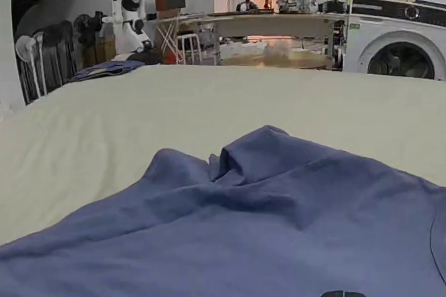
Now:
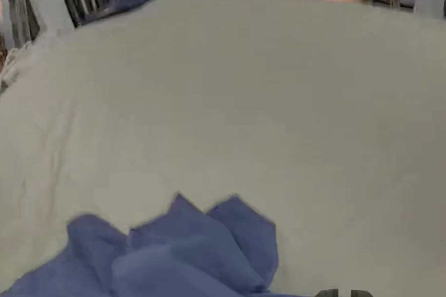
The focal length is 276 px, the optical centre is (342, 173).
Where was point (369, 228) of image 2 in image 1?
[359, 151]
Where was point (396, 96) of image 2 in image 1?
[353, 108]
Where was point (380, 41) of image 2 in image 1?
[333, 87]
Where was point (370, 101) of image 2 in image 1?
[339, 110]
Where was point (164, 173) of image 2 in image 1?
[219, 143]
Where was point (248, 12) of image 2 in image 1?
[231, 76]
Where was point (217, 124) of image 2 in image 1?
[248, 123]
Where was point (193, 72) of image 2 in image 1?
[212, 103]
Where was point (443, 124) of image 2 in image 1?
[384, 116]
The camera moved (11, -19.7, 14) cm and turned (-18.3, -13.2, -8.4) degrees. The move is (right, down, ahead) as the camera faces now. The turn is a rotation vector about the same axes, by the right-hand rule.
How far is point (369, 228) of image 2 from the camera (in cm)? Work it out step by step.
Match in image 1: (359, 151)
Lens distortion: small
Corrected for the turn = (359, 151) rotated by (18.3, 13.2, 8.4) degrees = (440, 62)
Shift in y = 62 - 228 = -166 px
Pixels from centre = 62 - 173 = -111 px
Depth = (focal length * move down - pixels from centre * move ahead) / shift = (276 * (-19.7) - (-111) * 14) / (-166) = (-5437.2 - (-1554)) / (-166) = -3883.2 / (-166) = 23.4 cm
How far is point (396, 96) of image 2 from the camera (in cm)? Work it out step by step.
Match in image 1: (353, 108)
Lens distortion: small
Corrected for the turn = (353, 108) rotated by (18.3, 13.2, 8.4) degrees = (444, 6)
Shift in y = 6 - 96 = -90 px
Pixels from centre = 6 - 173 = -167 px
Depth = (focal length * move down - pixels from centre * move ahead) / shift = (276 * (-19.7) - (-167) * 14) / (-90) = (-5437.2 - (-2338)) / (-90) = -3099.2 / (-90) = 34.4 cm
